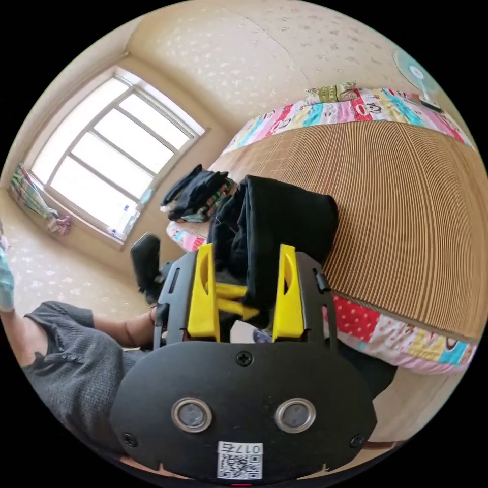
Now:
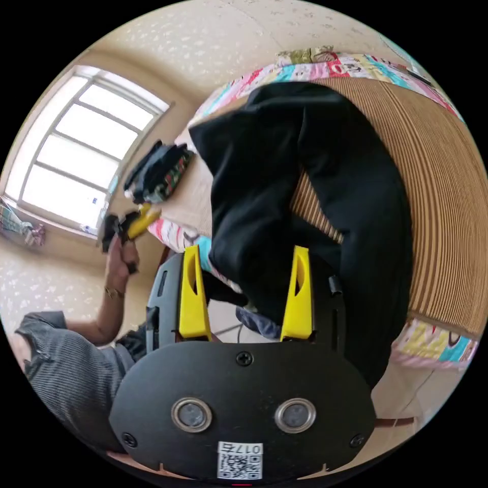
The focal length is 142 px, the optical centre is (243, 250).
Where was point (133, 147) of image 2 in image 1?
[169, 164]
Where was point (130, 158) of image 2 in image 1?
[165, 175]
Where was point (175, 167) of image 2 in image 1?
[217, 193]
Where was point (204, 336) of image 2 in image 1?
on the gripper
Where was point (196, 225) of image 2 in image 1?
hidden
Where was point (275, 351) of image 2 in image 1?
on the gripper
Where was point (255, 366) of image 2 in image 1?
on the gripper
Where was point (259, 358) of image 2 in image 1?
on the gripper
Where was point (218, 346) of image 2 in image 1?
on the gripper
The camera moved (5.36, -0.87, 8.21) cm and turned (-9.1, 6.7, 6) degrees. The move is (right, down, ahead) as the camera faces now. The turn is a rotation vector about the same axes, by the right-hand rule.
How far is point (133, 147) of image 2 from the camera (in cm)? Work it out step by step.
In image 1: (169, 164)
Lens distortion: too large to triangulate
Depth by eye ≈ 100.9 cm
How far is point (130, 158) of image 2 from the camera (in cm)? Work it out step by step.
In image 1: (165, 175)
Lens distortion: too large to triangulate
Depth by eye ≈ 102.9 cm
